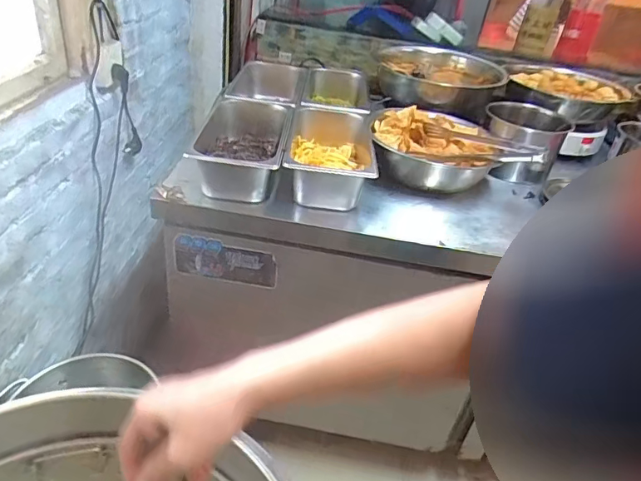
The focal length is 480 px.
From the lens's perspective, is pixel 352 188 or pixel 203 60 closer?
pixel 352 188

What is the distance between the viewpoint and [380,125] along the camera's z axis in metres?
1.09

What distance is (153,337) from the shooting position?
140.6 centimetres

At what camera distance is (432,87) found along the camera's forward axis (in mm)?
1171

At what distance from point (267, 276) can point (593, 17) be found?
1.22 meters

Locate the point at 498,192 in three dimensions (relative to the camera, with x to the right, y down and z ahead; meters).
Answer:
(0.386, -0.104, 1.069)

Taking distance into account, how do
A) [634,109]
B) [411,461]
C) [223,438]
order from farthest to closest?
[411,461] > [634,109] > [223,438]

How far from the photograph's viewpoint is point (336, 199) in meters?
0.92

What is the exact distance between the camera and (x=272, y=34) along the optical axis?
1.38 metres

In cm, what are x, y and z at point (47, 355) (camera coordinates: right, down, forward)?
(-55.8, 23.6, 96.9)

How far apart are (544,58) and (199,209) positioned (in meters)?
1.15

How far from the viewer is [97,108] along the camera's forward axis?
1.01 meters

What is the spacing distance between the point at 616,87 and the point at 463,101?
1.541 feet

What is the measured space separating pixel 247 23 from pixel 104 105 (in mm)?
646

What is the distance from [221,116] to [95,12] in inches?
12.32

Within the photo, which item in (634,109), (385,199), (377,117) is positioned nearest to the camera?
(385,199)

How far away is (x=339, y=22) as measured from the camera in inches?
53.20

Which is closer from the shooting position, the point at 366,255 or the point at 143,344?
the point at 366,255

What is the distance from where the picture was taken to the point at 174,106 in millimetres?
1396

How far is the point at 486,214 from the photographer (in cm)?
101.3

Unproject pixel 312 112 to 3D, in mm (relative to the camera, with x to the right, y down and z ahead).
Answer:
(-18, -278, 1054)

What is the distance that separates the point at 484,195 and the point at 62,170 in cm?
86.2
